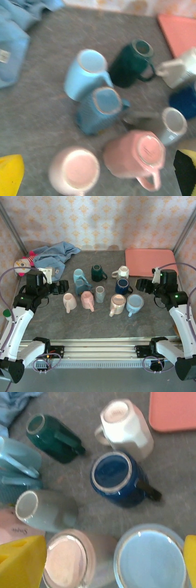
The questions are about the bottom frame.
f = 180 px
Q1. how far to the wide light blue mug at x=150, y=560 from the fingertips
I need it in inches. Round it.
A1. about 6 inches

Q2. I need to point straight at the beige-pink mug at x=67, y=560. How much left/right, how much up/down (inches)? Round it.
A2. left: 2 inches and down: 5 inches

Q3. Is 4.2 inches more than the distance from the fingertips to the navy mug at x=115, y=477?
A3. nope

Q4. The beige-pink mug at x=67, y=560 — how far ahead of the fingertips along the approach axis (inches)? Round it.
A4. about 4 inches

